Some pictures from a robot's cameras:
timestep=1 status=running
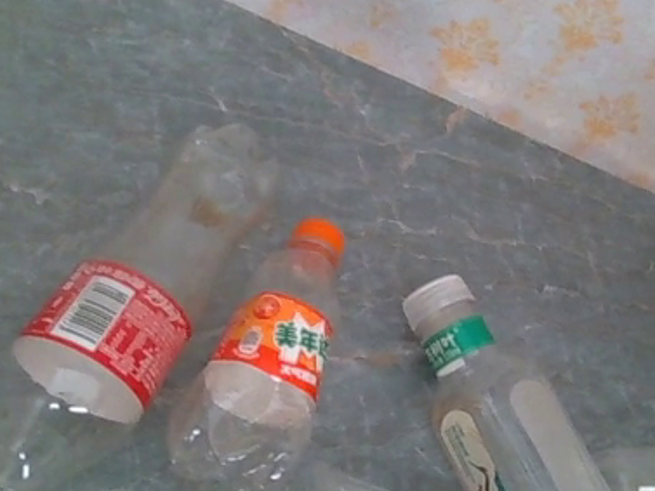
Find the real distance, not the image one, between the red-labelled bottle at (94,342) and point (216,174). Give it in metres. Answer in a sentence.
It comes to 0.112 meters.

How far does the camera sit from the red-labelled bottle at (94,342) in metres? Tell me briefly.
0.280 meters or so.

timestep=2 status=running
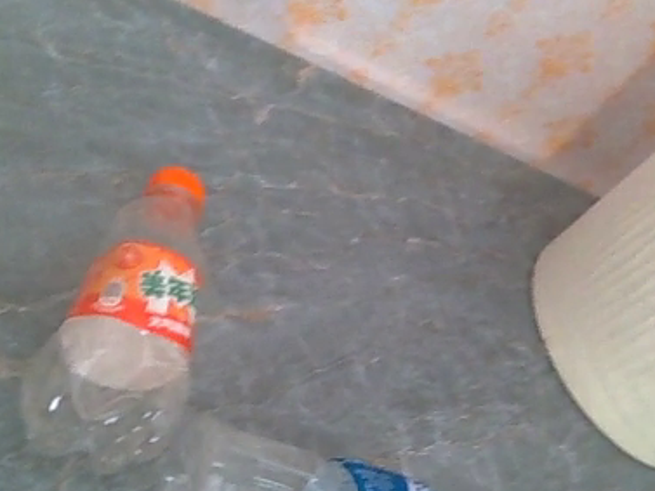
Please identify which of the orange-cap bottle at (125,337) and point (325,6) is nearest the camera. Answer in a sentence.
The orange-cap bottle at (125,337) is closest.

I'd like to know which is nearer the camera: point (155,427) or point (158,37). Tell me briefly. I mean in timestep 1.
Point (155,427), I think.

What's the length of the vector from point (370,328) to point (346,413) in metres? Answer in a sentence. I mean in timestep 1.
It comes to 0.058 meters.

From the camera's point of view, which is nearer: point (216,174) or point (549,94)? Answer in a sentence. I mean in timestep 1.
The nearer one is point (216,174).

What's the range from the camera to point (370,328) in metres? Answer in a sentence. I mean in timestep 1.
I'd estimate 0.411 meters.

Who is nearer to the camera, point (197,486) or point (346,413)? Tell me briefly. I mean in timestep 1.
Point (197,486), by the look of it.

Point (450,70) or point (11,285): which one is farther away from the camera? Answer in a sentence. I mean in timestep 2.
Point (450,70) is further.

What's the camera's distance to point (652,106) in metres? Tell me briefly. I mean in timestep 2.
Approximately 0.636 meters.

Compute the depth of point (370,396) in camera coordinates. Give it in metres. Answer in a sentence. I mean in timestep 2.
It's about 0.397 meters away.

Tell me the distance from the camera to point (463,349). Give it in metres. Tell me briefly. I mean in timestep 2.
0.461 meters.

